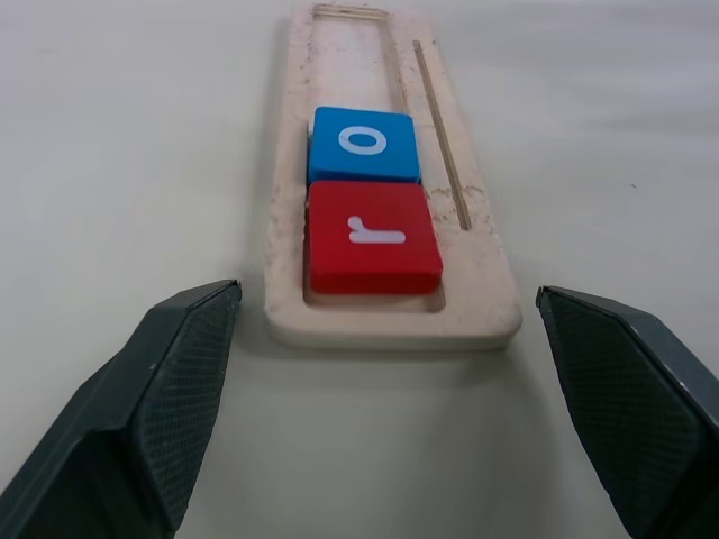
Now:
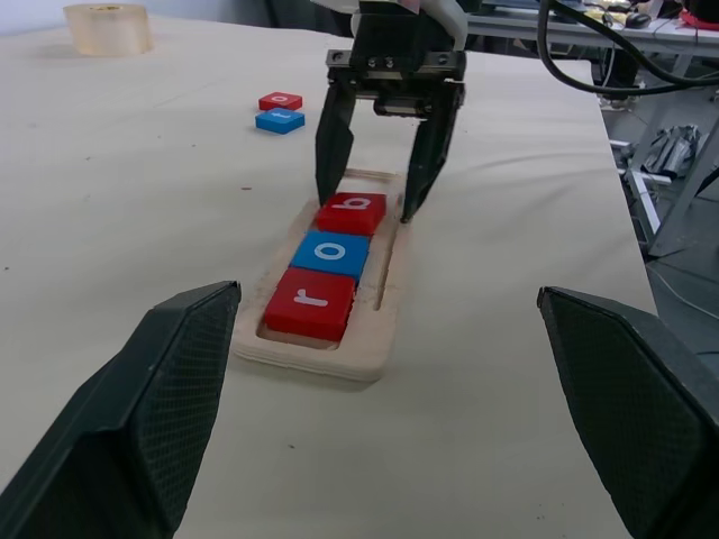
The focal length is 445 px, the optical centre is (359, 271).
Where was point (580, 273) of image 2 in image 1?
out of view
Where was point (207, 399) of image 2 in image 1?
on the gripper
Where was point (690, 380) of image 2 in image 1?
on the gripper
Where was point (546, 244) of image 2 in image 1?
out of view
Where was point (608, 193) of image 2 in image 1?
out of view
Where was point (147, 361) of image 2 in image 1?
on the gripper
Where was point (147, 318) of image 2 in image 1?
on the gripper
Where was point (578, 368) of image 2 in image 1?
on the gripper
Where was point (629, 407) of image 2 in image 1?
on the gripper
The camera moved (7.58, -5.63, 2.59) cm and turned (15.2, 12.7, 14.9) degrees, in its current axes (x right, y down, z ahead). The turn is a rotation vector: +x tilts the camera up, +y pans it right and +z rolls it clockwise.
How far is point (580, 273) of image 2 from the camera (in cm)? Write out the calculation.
In image 1: out of view, so can't triangulate
Estimated depth ≈ 24.3 cm
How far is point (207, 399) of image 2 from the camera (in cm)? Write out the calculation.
In image 1: it moves with the camera, so can't triangulate
Estimated depth ≈ 8.1 cm
